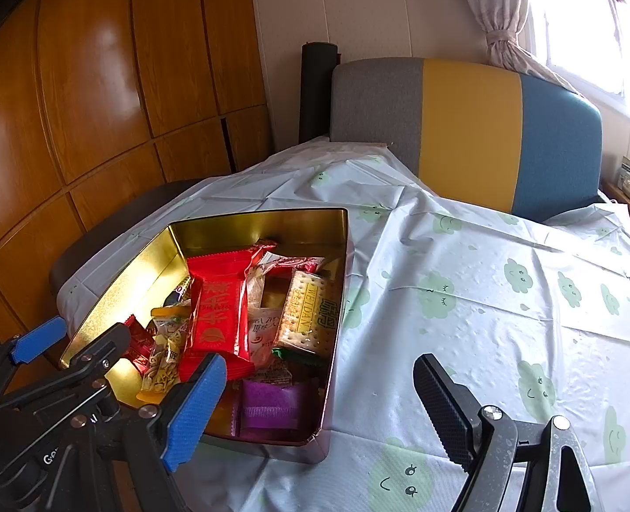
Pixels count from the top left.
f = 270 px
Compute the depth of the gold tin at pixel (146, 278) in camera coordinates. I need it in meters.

0.322m

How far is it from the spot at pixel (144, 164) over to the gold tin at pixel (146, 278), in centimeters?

74.0cm

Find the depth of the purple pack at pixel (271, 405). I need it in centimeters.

15.2cm

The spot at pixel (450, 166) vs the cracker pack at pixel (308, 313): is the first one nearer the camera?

nope

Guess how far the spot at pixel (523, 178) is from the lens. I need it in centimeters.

70.9cm

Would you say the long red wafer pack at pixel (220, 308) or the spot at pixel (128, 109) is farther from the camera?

the spot at pixel (128, 109)

